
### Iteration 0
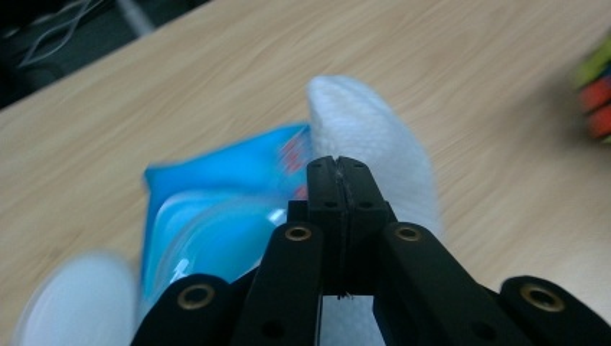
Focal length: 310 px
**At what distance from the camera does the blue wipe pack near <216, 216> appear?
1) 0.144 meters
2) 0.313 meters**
1) 0.144 meters


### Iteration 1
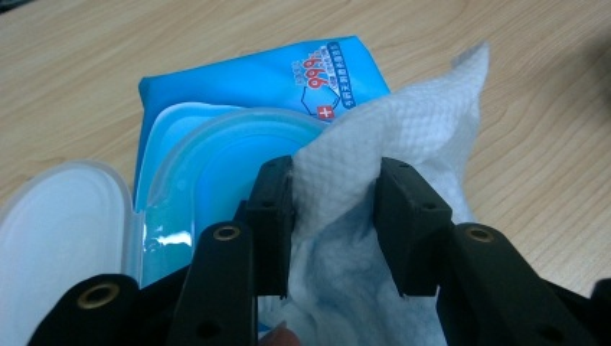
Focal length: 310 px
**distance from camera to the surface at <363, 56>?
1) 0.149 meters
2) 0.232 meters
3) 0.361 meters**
1) 0.149 meters

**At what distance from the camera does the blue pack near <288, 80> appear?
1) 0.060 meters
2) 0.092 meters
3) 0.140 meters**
3) 0.140 meters

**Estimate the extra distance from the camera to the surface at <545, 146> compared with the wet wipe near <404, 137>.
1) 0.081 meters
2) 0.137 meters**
1) 0.081 meters

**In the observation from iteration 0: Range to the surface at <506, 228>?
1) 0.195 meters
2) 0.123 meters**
1) 0.195 meters


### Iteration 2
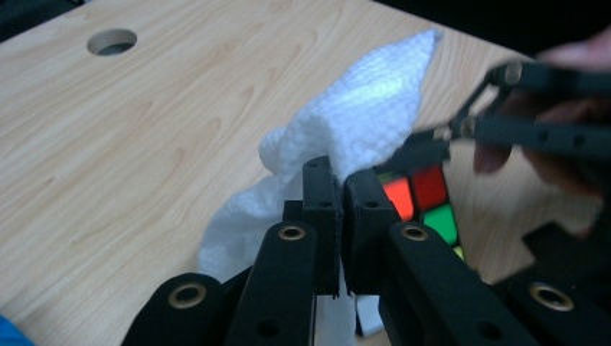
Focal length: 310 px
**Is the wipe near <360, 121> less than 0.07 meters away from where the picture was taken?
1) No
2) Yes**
1) No


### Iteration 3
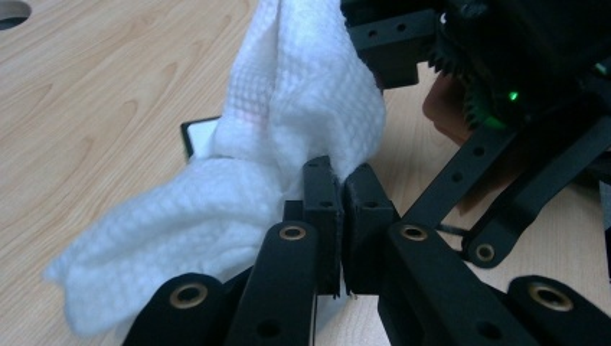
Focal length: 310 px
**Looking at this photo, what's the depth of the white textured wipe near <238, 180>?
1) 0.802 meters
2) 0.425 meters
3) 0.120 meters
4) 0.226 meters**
3) 0.120 meters

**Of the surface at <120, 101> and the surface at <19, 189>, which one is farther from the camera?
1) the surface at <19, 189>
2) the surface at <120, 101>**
2) the surface at <120, 101>


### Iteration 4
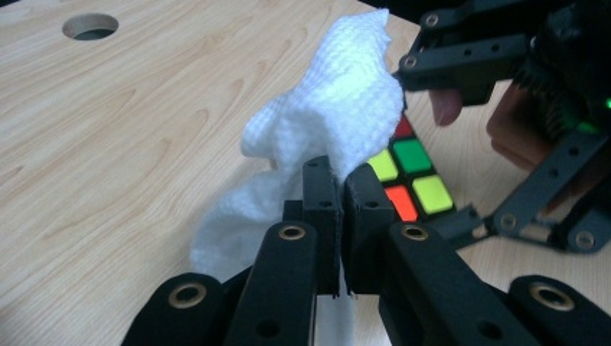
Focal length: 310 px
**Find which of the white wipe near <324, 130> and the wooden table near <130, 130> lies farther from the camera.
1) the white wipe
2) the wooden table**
2) the wooden table

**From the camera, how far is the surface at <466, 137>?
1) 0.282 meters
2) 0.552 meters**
1) 0.282 meters

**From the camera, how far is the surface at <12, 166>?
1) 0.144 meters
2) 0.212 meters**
2) 0.212 meters

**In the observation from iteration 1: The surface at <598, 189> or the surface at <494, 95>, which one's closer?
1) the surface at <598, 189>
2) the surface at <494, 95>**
1) the surface at <598, 189>

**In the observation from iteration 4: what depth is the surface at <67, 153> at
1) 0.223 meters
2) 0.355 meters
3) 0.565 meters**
1) 0.223 meters

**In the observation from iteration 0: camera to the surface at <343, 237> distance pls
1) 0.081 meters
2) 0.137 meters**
1) 0.081 meters

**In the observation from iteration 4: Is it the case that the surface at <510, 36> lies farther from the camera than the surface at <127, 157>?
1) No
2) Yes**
1) No

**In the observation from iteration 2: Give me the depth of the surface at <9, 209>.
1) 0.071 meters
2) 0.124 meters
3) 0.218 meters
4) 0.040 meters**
3) 0.218 meters

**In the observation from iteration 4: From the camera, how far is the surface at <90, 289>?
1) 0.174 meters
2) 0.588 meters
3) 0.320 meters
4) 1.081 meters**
1) 0.174 meters

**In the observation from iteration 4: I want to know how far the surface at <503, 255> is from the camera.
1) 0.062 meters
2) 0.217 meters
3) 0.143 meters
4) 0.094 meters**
2) 0.217 meters

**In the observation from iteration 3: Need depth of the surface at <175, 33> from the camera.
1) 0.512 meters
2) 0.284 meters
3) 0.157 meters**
2) 0.284 meters

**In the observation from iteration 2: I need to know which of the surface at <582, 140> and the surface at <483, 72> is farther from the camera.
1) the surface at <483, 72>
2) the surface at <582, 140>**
1) the surface at <483, 72>

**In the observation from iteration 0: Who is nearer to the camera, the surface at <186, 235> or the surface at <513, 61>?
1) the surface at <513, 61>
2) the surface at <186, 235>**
2) the surface at <186, 235>

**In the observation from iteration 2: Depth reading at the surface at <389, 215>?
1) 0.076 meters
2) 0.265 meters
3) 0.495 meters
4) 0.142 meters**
1) 0.076 meters

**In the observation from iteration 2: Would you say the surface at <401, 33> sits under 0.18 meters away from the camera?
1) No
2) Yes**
1) No

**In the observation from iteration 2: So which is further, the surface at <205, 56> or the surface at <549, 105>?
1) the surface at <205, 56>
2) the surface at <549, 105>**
1) the surface at <205, 56>

